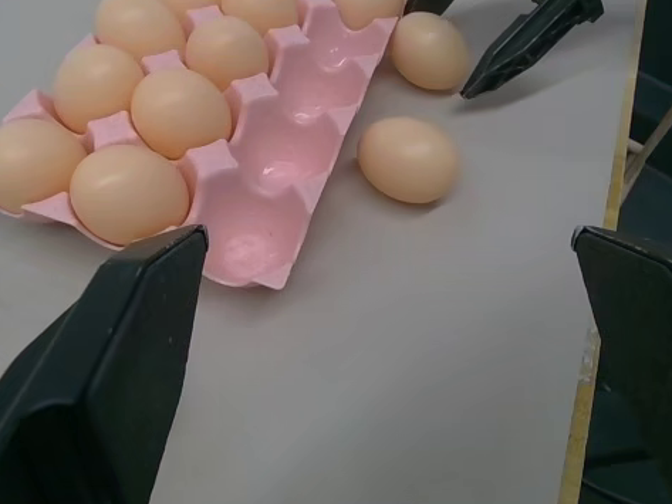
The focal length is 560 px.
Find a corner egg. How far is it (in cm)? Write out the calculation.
Pixel: (431, 50)
Edge pixels: (414, 85), (447, 20)
Apparent size = sqrt((447 - 414)^2 + (85 - 20)^2) = 73 px
Physical size: about 3.9 cm
Depth = focal length * physical size / apparent size = 560 * 3.9 / 73 = 29.9 cm
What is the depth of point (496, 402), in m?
0.205
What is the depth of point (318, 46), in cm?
30.1
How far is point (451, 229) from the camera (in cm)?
25.4
